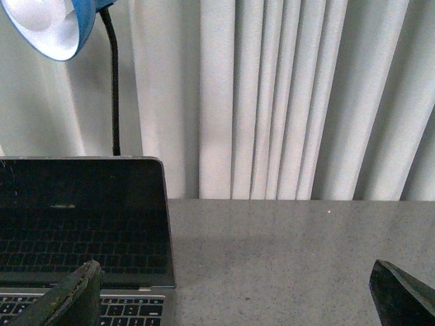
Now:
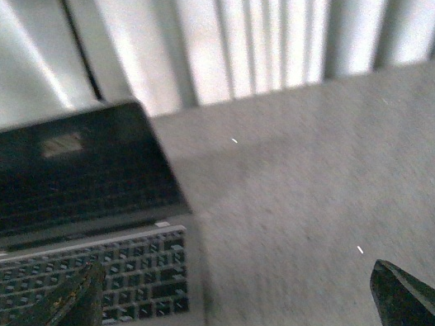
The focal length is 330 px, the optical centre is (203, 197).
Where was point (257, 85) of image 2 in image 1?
[254, 191]
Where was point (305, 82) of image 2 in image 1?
[295, 197]
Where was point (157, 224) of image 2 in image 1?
[140, 290]
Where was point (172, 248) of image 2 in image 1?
[150, 314]
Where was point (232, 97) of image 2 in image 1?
[230, 196]
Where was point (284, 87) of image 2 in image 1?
[276, 197]
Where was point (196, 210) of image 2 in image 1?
[179, 284]
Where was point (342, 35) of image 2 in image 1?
[331, 166]
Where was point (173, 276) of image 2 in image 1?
out of view
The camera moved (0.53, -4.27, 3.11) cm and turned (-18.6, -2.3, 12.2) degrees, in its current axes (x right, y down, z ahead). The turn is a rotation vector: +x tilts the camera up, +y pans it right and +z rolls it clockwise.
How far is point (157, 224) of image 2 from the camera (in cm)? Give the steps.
Match in image 1: (140, 290)
Lens distortion: small
With the camera's turn undone = (140, 290) rotated by (18.6, 2.3, -12.2) degrees = (165, 190)
Disparity in y = 190 - 224 = -34 px
Pixels from centre = 190 - 197 = -7 px
Depth = (focal length * move down - pixels from centre * move ahead) / disparity = (330 * (-4.27) - (-7) * 3.11) / (-34) = (-1409.1 - (-21.77)) / (-34) = -1387.33 / (-34) = 40.8 cm
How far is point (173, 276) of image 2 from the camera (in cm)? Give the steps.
Match in image 1: out of view, so can't triangulate
Depth ≈ 36.5 cm
